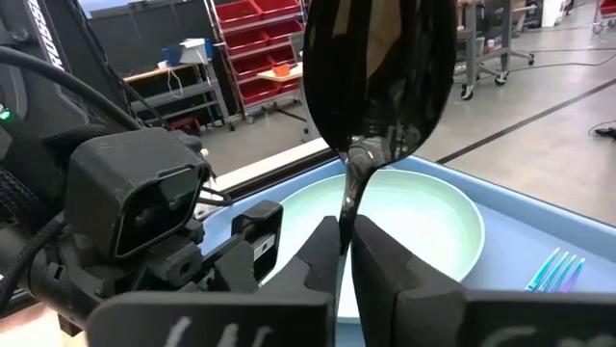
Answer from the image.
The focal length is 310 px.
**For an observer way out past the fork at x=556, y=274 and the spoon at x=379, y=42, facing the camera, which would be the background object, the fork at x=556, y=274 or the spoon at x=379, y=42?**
the spoon

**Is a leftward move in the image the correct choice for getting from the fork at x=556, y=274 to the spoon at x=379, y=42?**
yes

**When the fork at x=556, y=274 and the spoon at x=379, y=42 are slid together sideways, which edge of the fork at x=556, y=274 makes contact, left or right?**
left

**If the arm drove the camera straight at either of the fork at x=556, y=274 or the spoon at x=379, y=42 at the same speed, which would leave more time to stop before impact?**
the fork

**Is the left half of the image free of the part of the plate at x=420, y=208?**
yes

